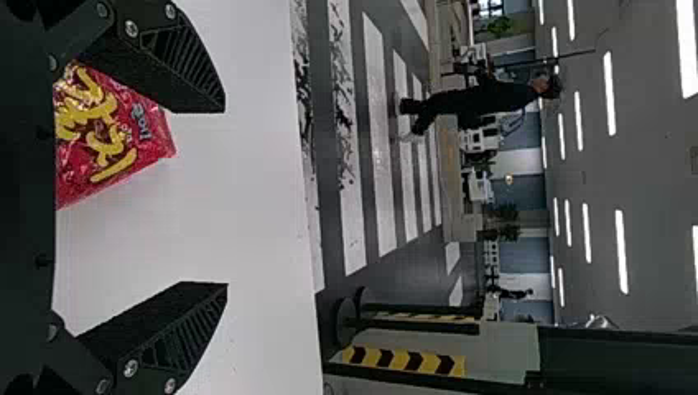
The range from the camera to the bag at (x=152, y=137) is 0.32 meters.
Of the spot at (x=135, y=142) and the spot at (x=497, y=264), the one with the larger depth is the spot at (x=497, y=264).
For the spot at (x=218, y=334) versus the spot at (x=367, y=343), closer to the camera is the spot at (x=218, y=334).
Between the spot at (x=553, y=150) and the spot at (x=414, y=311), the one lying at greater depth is the spot at (x=553, y=150).
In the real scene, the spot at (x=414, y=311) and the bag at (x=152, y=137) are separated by 2.57 meters, point to point.
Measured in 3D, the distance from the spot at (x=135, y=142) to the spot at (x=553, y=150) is 11.24 meters.
